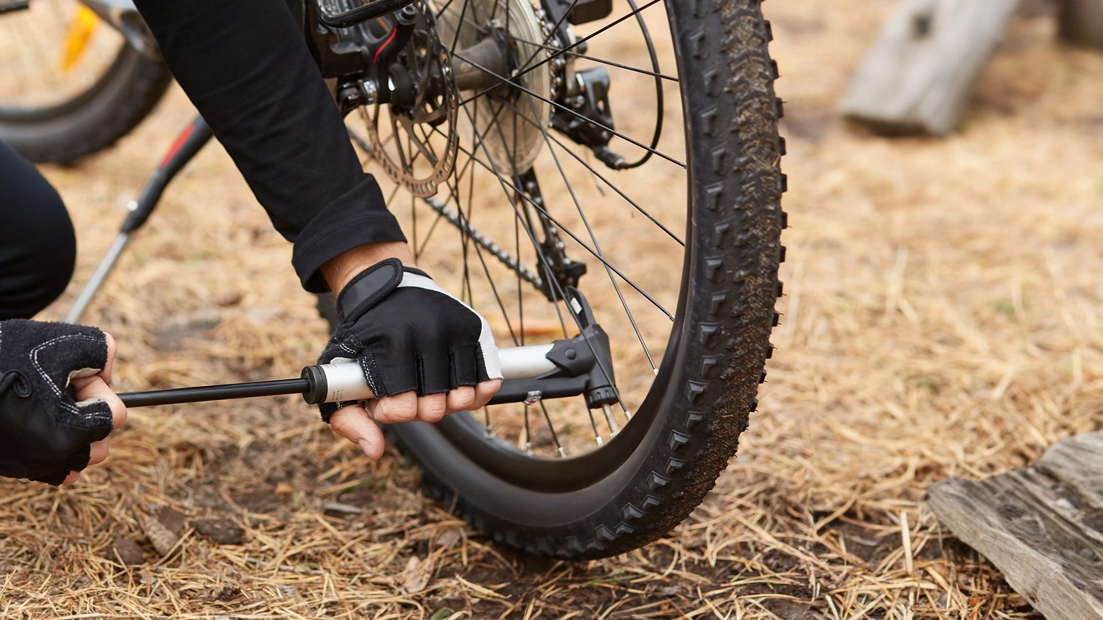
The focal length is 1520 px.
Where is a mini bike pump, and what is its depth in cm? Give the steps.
Position in the image: (351, 382)
Edge pixels: (119, 395), (593, 368)
Size in pixels = sqrt((593 - 119)^2 + (395 - 368)^2) = 475 px
Actual size ≈ 33.6 cm
Depth = focal length * actual size / size in pixels = 1520 * 33.6 / 475 = 107.5 cm
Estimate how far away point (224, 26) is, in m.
1.030
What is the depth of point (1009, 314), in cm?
171.4
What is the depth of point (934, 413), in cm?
147.3
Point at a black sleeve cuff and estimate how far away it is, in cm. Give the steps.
Position in the image: (343, 231)
Edge pixels: (294, 270), (382, 198)
Size in pixels = sqrt((382 - 294)^2 + (270 - 198)^2) = 114 px
Actual size ≈ 7.8 cm
Depth = focal length * actual size / size in pixels = 1520 * 7.8 / 114 = 104.0 cm
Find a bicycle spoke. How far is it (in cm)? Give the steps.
Position in the image: (544, 260)
Edge pixels: (465, 108), (627, 409)
Size in pixels = sqrt((627 - 465)^2 + (409 - 108)^2) = 342 px
Actual size ≈ 26.9 cm
Depth = focal length * actual size / size in pixels = 1520 * 26.9 / 342 = 119.6 cm
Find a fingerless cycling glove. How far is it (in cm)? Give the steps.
Position in the image: (408, 336)
Edge pixels: (338, 313), (496, 362)
Size in pixels = sqrt((496 - 338)^2 + (362 - 313)^2) = 165 px
Actual size ≈ 11.2 cm
Depth = focal length * actual size / size in pixels = 1520 * 11.2 / 165 = 103.2 cm
